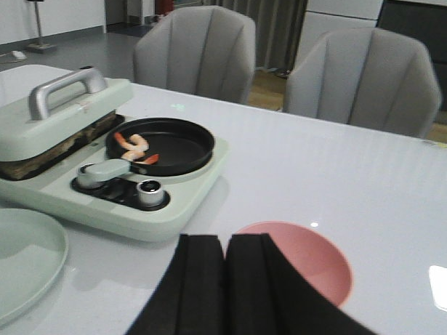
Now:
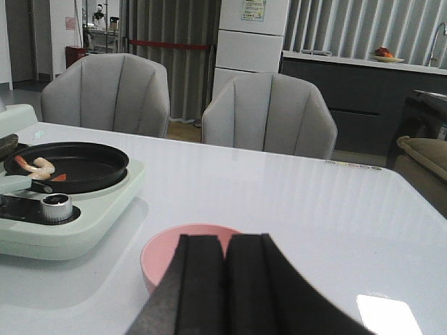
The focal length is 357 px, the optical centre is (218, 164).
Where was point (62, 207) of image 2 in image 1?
[155, 195]
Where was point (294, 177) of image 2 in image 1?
[384, 161]
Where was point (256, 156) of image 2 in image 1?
[343, 131]
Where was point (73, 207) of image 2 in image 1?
[164, 193]
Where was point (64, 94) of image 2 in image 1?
[153, 50]
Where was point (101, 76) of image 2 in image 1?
[188, 32]
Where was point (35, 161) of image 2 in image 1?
[131, 138]
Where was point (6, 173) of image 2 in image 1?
[107, 150]
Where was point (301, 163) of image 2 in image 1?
[394, 143]
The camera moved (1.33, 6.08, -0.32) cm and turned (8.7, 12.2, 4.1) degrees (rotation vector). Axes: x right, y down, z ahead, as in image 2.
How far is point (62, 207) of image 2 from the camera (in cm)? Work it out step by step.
In image 1: (155, 195)
Lens distortion: small
With the camera's turn undone = (155, 195) rotated by (-8.7, -12.2, -4.1) degrees = (74, 263)
Shift in y = 263 - 207 = 56 px
Pixels from centre = 263 - 164 = 99 px
Depth = (focal length * move down - pixels from centre * move ahead) / shift = (357 * 6.08 - 99 * (-0.32)) / 56 = (2170.56 - (-31.68)) / 56 = 2202.24 / 56 = 39.3 cm
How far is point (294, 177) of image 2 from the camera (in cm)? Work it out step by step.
In image 1: (384, 161)
Lens distortion: small
With the camera's turn undone = (384, 161) rotated by (-8.7, -12.2, -4.1) degrees = (301, 205)
Shift in y = 205 - 177 = 28 px
Pixels from centre = 205 - 164 = 41 px
Depth = (focal length * move down - pixels from centre * move ahead) / shift = (357 * 6.08 - 41 * (-0.32)) / 28 = (2170.56 - (-13.12)) / 28 = 2183.68 / 28 = 78.0 cm
